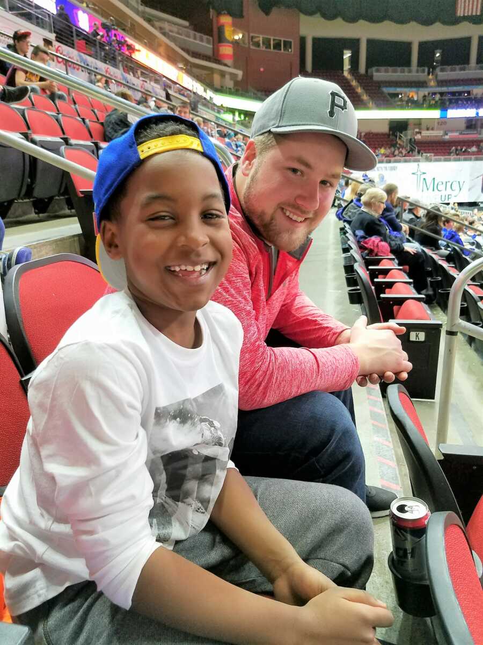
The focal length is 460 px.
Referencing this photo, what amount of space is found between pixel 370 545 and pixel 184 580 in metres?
0.34

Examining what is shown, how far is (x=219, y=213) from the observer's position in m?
0.67

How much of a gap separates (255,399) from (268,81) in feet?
81.6

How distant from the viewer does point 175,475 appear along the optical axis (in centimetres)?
69

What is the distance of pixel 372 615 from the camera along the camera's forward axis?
1.85ft

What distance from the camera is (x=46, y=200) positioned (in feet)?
11.0

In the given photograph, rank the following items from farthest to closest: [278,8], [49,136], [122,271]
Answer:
1. [278,8]
2. [49,136]
3. [122,271]

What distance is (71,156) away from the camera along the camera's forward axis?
2.51 metres

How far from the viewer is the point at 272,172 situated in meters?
1.01

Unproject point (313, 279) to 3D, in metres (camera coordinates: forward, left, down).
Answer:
(4.14, -0.64, -0.38)

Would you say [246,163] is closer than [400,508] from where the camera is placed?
No

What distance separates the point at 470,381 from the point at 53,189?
10.0 ft

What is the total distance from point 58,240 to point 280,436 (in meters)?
1.80

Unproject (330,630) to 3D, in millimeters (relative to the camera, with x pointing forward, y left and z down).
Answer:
(560, -108, 370)

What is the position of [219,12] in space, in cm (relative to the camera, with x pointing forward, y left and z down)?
(2081, 97, -1385)

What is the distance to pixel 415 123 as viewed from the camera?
2267cm

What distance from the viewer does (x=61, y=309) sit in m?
1.04

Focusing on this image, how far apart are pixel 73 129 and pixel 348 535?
4085 mm

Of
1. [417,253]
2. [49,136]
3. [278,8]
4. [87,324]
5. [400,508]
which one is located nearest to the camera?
[87,324]

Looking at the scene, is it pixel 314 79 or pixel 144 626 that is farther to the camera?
pixel 314 79

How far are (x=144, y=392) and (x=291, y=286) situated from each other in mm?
758

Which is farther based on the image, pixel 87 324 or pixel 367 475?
pixel 367 475

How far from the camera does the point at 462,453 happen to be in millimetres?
1066
